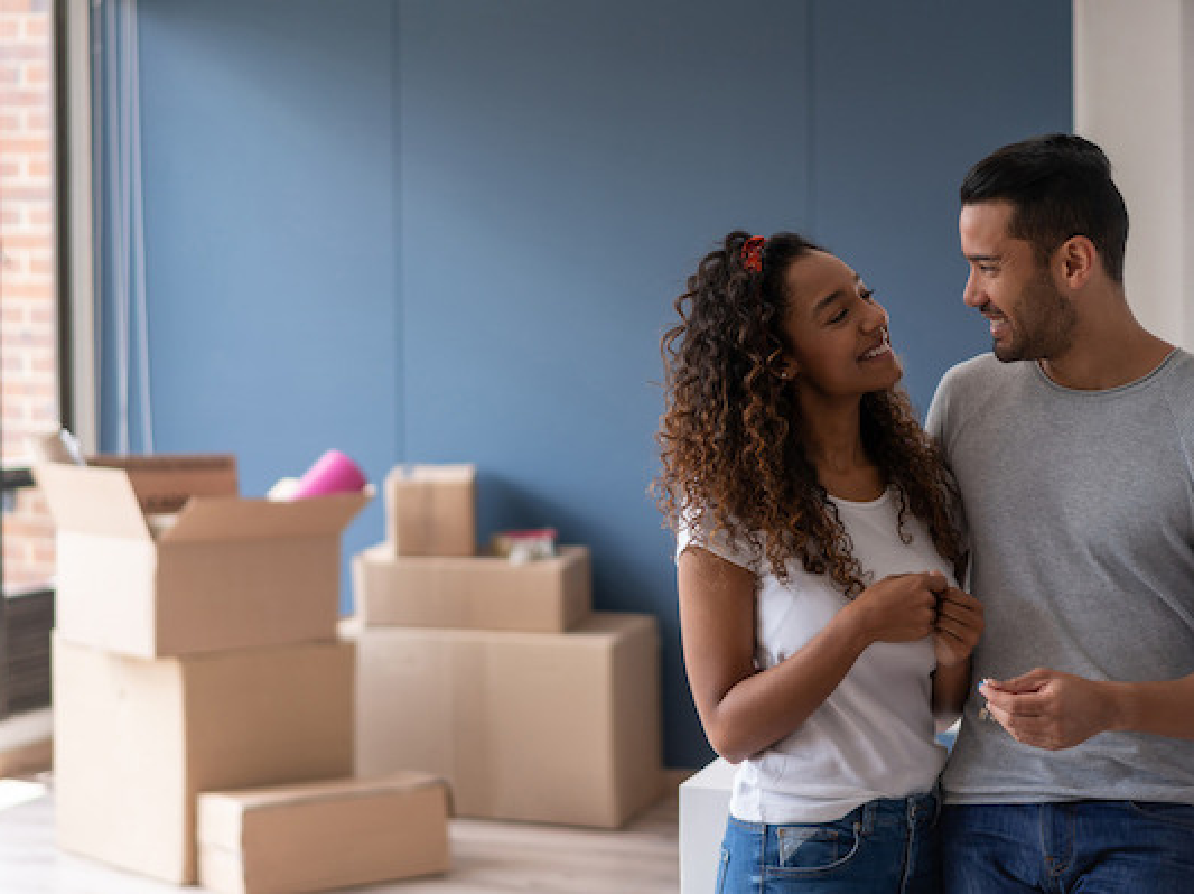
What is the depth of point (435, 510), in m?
4.320
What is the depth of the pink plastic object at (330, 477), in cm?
393.2
